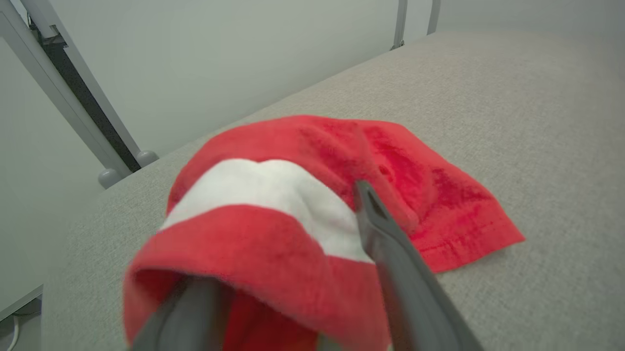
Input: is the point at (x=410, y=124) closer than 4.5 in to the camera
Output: No
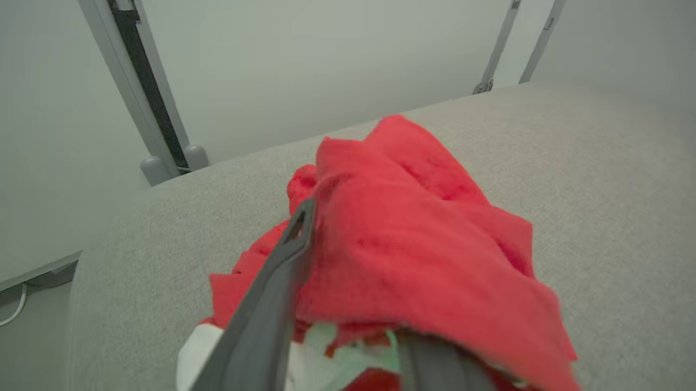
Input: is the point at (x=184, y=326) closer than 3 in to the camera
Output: No
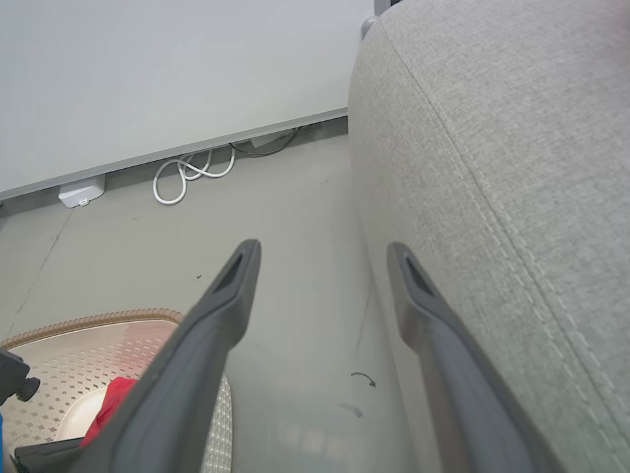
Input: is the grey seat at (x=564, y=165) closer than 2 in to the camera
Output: No
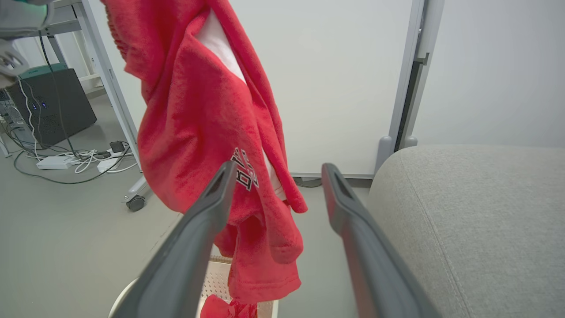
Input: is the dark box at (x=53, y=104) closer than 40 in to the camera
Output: No
